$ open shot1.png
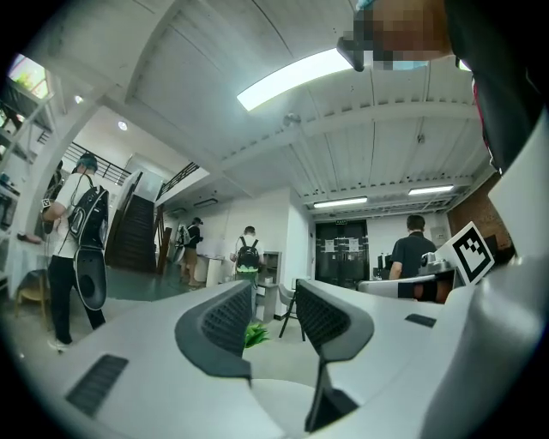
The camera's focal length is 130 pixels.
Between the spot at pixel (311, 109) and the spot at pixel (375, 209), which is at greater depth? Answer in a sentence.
The spot at pixel (375, 209) is more distant.

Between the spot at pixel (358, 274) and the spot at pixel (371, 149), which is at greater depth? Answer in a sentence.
The spot at pixel (358, 274) sits farther back.

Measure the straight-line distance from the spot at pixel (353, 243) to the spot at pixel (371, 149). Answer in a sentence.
I get 3.73 meters.

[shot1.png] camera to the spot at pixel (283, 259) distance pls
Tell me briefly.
Roughly 2.50 meters from the viewpoint.

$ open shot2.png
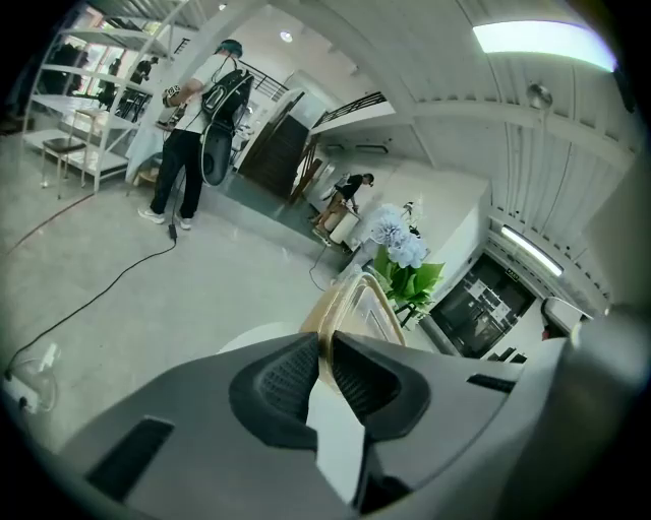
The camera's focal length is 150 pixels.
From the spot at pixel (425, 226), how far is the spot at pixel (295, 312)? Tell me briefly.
About 2.36 meters apart.

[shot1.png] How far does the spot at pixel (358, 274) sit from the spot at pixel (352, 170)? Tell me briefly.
Just about 3.80 meters.

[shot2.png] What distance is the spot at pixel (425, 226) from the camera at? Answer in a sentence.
The spot at pixel (425, 226) sits about 2.25 meters away.

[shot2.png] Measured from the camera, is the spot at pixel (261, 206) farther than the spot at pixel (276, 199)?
No

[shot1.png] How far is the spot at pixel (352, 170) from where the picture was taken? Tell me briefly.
About 2.41 meters from the camera.

